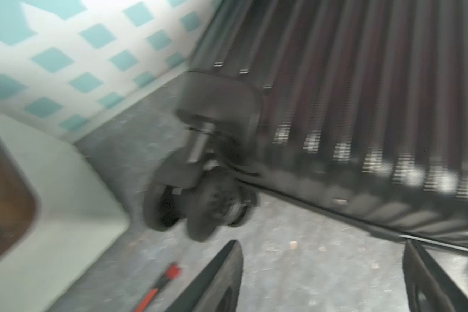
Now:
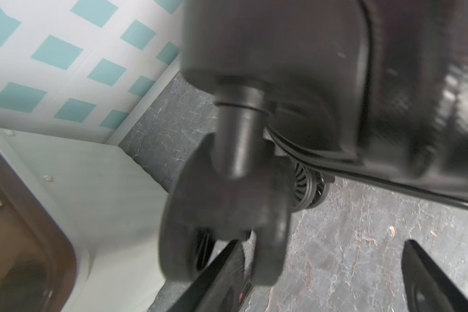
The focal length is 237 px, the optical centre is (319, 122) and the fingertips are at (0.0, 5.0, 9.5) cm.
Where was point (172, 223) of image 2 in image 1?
[154, 181]
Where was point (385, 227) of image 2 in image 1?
[289, 241]
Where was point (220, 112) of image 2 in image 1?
[190, 133]
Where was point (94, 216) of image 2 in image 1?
[53, 189]
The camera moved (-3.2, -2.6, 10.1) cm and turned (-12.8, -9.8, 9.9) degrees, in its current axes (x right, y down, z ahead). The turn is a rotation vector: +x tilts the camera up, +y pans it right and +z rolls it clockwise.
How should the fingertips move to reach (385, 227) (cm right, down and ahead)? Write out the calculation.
In image 1: (289, 241)
Lens distortion: small
Corrected for the turn = (289, 241) rotated by (12.8, 9.8, -9.9) degrees = (345, 180)
Parallax in y = 180 - 227 = -47 px
Pixels from centre = 180 - 122 = 58 px
Depth = (focal length · move down - pixels from centre · move ahead) / parallax = (237 · (-2.6) - 58 · 10.1) / (-47) = (-616.2 - 585.8) / (-47) = -1202 / (-47) = 25.6 cm
Right of the camera ≈ 7.1 cm
Down from the camera ≈ 10.6 cm
From the fingertips = (right, down, depth) - fingertips = (7.1, 10.6, 25.6) - (0.0, 5.0, 9.5) = (7.1, 5.6, 16.1) cm
If I closed now, would that point be between the fingertips? no
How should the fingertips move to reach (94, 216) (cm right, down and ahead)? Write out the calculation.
In image 1: (53, 189)
Lens distortion: small
Corrected for the turn = (53, 189) rotated by (12.8, 9.8, -9.9) degrees = (148, 162)
Parallax in x = 148 - 94 = 54 px
Pixels from centre = 148 - 319 = -171 px
Depth = (focal length · move right - pixels from centre · move ahead) / parallax = (237 · (-3.2) - (-171) · 10.1) / 54 = (-758.4 - (-1727.1)) / 54 = 968.7 / 54 = 17.9 cm
Right of the camera ≈ -17.1 cm
Down from the camera ≈ 6.7 cm
From the fingertips = (right, down, depth) - fingertips = (-17.1, 6.7, 17.9) - (0.0, 5.0, 9.5) = (-17.1, 1.7, 8.4) cm
If I closed now, would that point be between the fingertips? no
